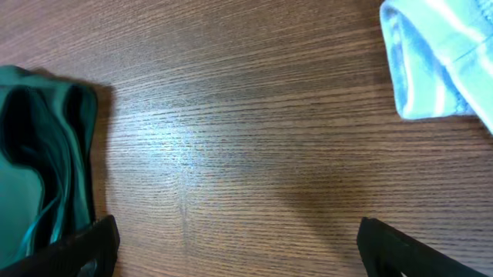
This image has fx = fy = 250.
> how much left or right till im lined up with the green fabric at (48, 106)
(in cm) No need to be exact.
left by 14 centimetres
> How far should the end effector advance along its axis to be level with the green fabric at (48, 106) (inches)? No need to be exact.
4 inches
